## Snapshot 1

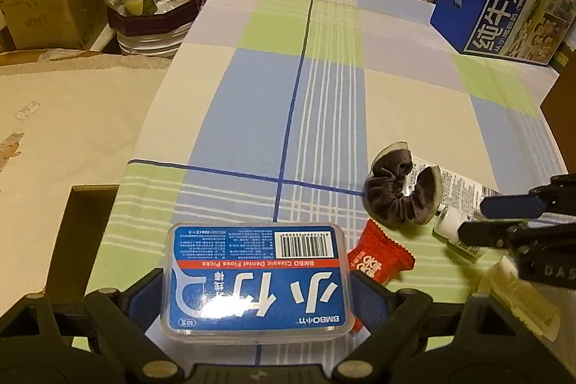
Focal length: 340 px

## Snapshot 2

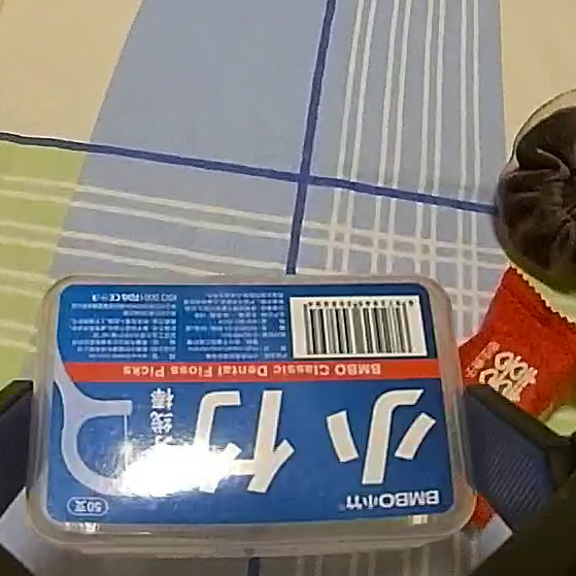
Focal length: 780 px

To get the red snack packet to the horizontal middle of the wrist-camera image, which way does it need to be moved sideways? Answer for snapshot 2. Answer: left
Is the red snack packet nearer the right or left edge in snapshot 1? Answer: right
